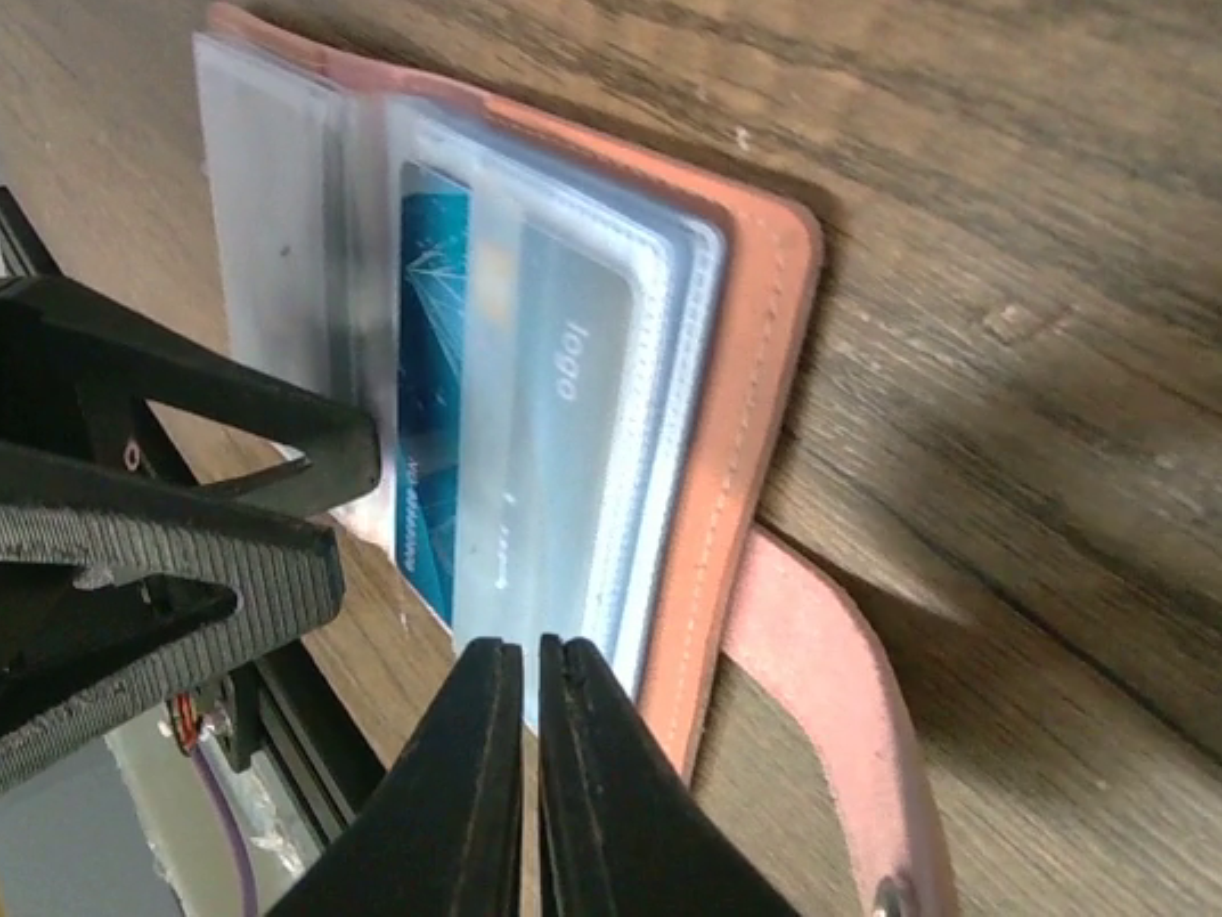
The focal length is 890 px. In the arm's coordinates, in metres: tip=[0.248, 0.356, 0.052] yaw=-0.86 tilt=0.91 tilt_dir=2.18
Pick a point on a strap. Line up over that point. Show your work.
Strap: pixel (796, 633)
Going straight down, the gripper lands at: (726, 585)
Error right in the image ≈ 0.008 m
Error up in the image ≈ -0.004 m
Image right, in the arm's axes = (cos(yaw), sin(yaw)) = (cos(-0.86), sin(-0.86)) = (0.652, -0.758)
Image up, in the arm's axes = (-sin(yaw), cos(yaw)) = (0.758, 0.652)
Move = error right · image right + error up · image up = 0.008 · (0.652, -0.758) + (-0.004) · (0.758, 0.652) = (0.002, -0.009) m
Target = tip + move = (0.248, 0.356) + (0.002, -0.009) = (0.250, 0.347) m
Distance to move = √(0.002² + (-0.009)²) = 0.009 m
Lined up to begin with (within 0.02 m)? 0.009 < 0.02, so yes
